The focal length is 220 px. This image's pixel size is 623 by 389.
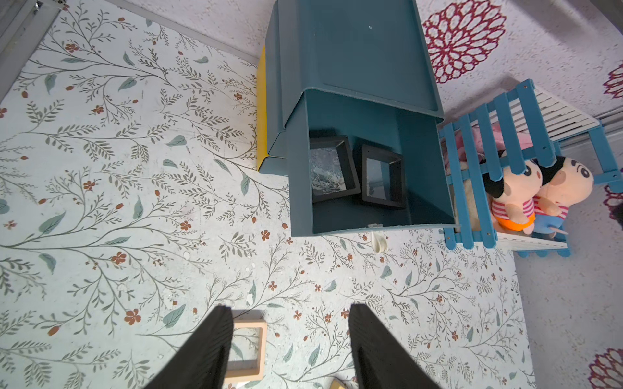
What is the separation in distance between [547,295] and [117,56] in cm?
110.4

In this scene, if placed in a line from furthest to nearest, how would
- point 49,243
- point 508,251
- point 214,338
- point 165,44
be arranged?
point 508,251
point 165,44
point 49,243
point 214,338

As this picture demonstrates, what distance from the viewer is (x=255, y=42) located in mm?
453

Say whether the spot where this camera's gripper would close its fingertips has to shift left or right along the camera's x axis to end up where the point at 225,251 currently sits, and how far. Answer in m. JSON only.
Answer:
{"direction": "left", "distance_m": 0.113}

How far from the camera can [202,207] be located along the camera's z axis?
1.149 ft

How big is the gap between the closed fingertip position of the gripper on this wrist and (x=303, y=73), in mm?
200

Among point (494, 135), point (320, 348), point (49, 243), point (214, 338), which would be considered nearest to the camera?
point (214, 338)

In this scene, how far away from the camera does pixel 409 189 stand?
12.06 inches

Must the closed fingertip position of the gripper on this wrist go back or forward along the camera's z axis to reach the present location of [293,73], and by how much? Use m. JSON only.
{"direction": "forward", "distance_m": 0.137}

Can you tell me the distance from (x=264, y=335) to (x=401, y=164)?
0.304 m

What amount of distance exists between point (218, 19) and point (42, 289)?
0.480 m

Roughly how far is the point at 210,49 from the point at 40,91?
263 mm

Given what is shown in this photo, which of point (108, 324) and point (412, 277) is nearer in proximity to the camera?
point (108, 324)

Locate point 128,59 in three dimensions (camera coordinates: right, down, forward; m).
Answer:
(-0.283, -0.212, 0.367)

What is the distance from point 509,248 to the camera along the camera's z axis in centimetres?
59.1

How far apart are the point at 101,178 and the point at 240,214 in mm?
200

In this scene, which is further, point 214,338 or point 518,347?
point 518,347

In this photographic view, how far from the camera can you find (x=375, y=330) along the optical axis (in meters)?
0.073

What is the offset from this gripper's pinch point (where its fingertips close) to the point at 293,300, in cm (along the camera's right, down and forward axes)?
(-0.5, 11.7, 26.8)

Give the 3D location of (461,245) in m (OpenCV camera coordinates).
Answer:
(0.410, 0.124, 0.540)

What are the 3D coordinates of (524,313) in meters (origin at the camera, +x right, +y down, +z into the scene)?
(0.629, 0.313, 0.599)

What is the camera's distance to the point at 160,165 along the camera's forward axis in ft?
1.126

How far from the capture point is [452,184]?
55.4 cm

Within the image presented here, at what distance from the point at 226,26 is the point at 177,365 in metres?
0.523

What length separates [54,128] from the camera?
307 mm

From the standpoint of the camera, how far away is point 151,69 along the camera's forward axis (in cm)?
37.7

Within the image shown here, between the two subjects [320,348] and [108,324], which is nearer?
[108,324]
